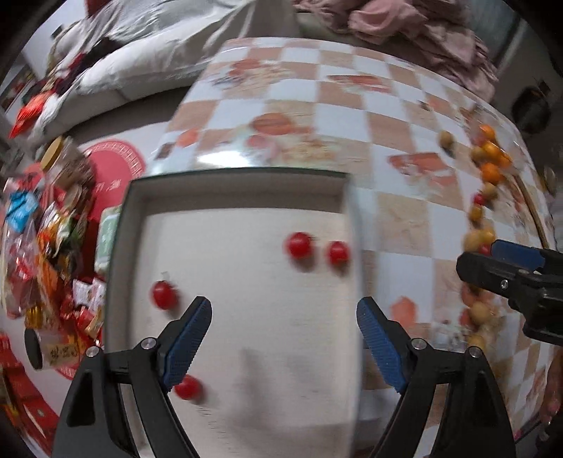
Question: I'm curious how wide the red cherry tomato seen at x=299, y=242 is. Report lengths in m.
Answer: About 0.021 metres

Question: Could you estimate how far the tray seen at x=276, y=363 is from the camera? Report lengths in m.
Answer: About 0.155 metres

